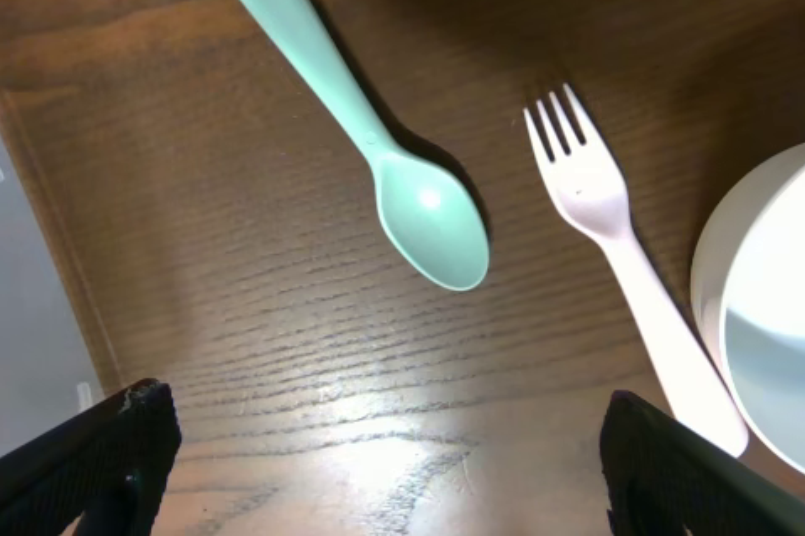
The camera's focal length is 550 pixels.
Within 4.2 cm, is the end effector aimed at the mint spoon near 429,215?
[1] No
[2] Yes

2

Within 2.9 cm, is the end effector aimed at the white fork near 582,175?
[1] Yes
[2] No

2

How far does the white fork near 582,175 lie from the point of view of this shot?
[1] 36 cm
[2] 20 cm
[3] 65 cm

2

